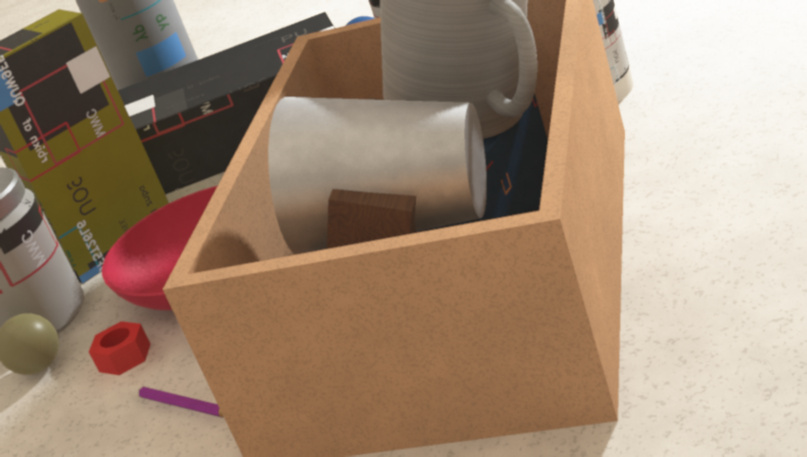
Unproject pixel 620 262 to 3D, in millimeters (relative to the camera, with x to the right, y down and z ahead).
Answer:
(126, 20, 752)

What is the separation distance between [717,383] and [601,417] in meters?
0.059

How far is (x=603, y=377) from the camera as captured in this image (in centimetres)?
62.7

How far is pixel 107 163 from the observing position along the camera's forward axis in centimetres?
93.4

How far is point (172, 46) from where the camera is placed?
43.23 inches

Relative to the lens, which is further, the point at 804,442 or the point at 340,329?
the point at 340,329

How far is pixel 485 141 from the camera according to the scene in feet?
2.533

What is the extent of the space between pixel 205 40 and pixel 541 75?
550 mm

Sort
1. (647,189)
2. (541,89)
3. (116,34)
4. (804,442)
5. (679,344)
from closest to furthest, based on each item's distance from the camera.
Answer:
(804,442), (679,344), (647,189), (541,89), (116,34)

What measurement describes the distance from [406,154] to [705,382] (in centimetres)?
18.8

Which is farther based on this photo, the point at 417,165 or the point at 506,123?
the point at 506,123

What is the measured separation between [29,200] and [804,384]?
514 millimetres

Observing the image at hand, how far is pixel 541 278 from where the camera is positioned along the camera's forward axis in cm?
60.1

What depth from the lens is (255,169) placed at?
2.465ft

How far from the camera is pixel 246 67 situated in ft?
3.417

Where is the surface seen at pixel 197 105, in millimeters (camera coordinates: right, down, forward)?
(-159, -95, 1004)

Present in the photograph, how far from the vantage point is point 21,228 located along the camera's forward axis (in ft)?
2.795
